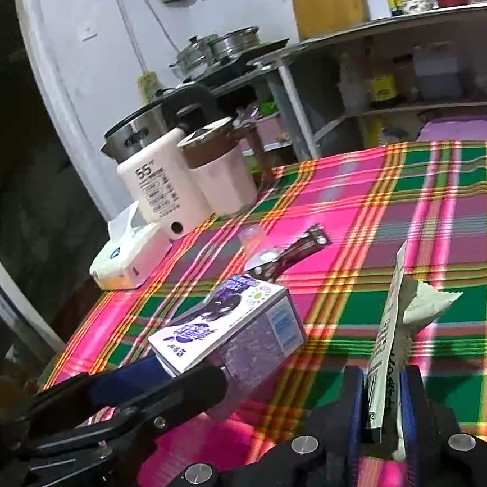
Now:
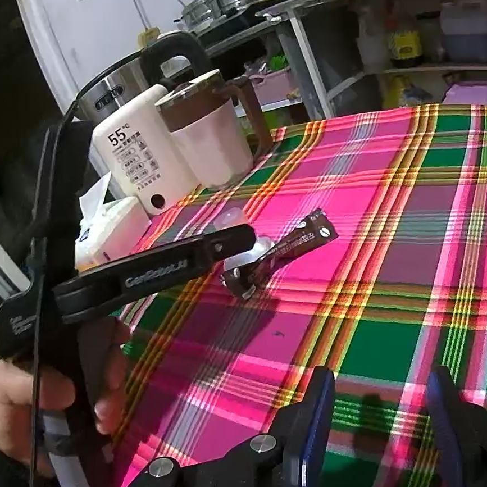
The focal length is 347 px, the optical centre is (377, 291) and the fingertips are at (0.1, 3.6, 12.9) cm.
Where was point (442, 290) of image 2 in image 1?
[406, 269]
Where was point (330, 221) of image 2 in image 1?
[325, 233]
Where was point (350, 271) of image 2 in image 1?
[342, 264]
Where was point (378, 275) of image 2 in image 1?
[362, 265]
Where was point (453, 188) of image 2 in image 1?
[415, 204]
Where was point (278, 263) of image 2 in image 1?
[288, 263]
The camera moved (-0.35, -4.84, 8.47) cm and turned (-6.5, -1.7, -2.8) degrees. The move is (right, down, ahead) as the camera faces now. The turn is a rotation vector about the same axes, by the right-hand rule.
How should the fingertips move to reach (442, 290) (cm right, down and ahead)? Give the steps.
Same point in image 1: (406, 269)
Lens distortion: small
Corrected for the turn = (406, 269) rotated by (6.5, 1.7, 2.8) degrees = (419, 231)
Shift in y = 231 - 290 = -59 px
Pixels from centre = 231 - 291 = -60 px
Depth = (focal length * move down - pixels from centre * move ahead) / shift = (347 * (-4.84) - (-60) * 8.47) / (-59) = (-1679.48 - (-508.2)) / (-59) = -1171.28 / (-59) = 19.9 cm
Right of the camera = (x - centre x) * depth / focal length = (442 - 377) * 19.9 / 347 = 3.7 cm
Down from the camera = (y - centre y) * depth / focal length = (290 - 291) * 19.9 / 347 = -0.1 cm
From the fingertips = (right, down, depth) - fingertips = (3.7, -0.1, 19.9) - (0.1, 3.6, 12.9) = (3.6, -3.7, 7.0) cm
Would the fingertips close on that exact spot? no
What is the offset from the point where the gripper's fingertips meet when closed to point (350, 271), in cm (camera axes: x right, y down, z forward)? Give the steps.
Same point in image 1: (342, 264)
Lens distortion: small
Corrected for the turn = (342, 264) rotated by (6.5, 1.7, 2.8) degrees = (354, 223)
Shift in y = 223 - 271 = -48 px
Pixels from centre = 223 - 291 = -68 px
Depth = (focal length * move down - pixels from centre * move ahead) / shift = (347 * (-4.84) - (-68) * 8.47) / (-48) = (-1679.48 - (-575.96)) / (-48) = -1103.52 / (-48) = 23.0 cm
Right of the camera = (x - centre x) * depth / focal length = (350 - 377) * 23.0 / 347 = -1.8 cm
Down from the camera = (y - centre y) * depth / focal length = (271 - 291) * 23.0 / 347 = -1.3 cm
From the fingertips = (right, down, depth) - fingertips = (-1.8, -1.3, 23.0) - (0.1, 3.6, 12.9) = (-1.9, -4.9, 10.1) cm
Would the fingertips close on that exact spot? no
